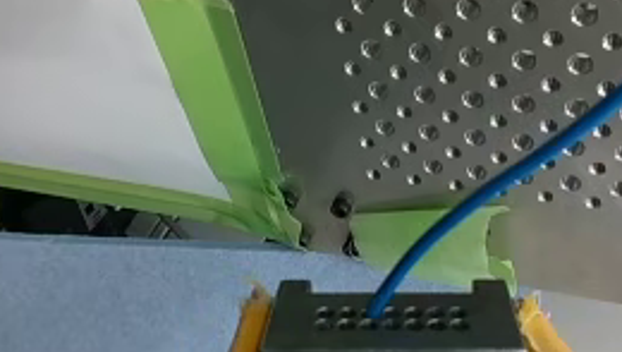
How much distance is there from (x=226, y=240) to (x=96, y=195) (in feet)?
0.29

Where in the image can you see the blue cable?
[587, 120]

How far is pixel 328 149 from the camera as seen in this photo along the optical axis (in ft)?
1.11

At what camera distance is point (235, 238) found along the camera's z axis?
0.44 meters

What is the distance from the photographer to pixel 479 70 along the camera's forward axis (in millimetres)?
275

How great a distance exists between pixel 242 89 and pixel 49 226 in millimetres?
690

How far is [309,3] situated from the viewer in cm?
28.4

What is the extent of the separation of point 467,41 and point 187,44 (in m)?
0.13

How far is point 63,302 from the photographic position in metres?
0.48

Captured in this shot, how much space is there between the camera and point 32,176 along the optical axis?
1.531 ft

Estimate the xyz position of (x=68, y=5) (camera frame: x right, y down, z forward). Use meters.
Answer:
(-0.107, -0.075, 0.341)

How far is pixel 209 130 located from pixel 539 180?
0.16 m

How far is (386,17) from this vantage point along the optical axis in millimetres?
275

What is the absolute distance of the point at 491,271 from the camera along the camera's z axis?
349mm

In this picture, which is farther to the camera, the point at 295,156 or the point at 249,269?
the point at 249,269

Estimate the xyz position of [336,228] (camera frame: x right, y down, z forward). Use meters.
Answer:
(0.013, 0.028, 0.380)

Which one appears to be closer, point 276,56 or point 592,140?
point 592,140

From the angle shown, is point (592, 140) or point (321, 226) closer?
point (592, 140)
